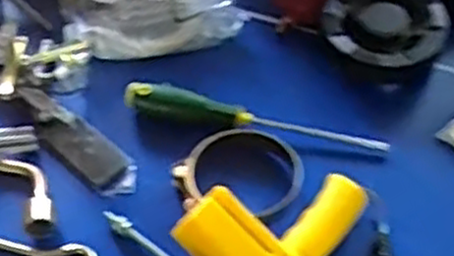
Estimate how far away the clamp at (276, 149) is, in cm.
71.3
